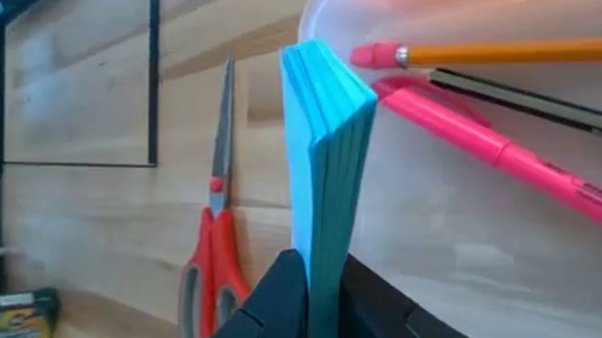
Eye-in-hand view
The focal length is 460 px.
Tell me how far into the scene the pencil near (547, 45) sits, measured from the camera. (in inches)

6.7 inches.

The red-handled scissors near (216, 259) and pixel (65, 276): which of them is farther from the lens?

Pixel (65, 276).

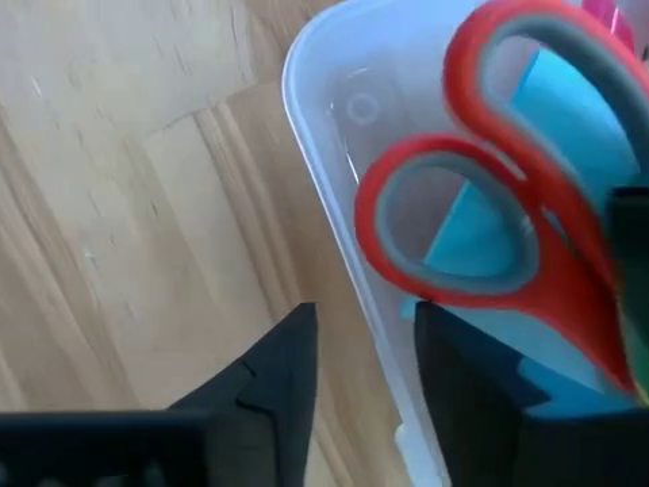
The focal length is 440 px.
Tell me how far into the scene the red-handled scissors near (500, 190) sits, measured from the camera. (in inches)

4.1 inches.

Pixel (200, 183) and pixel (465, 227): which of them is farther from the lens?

Pixel (200, 183).

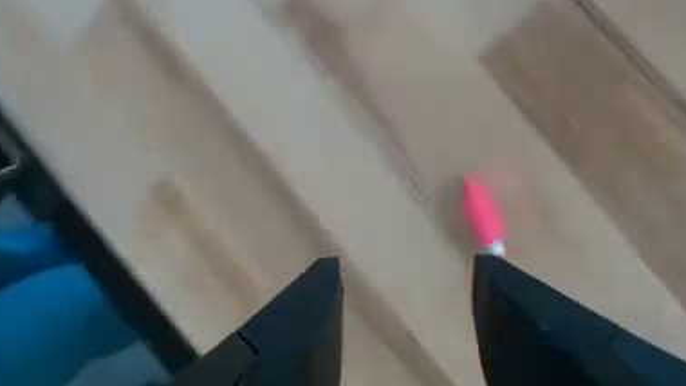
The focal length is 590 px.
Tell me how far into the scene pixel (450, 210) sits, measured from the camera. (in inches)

8.5 inches.

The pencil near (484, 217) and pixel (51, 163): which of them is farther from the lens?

Pixel (51, 163).

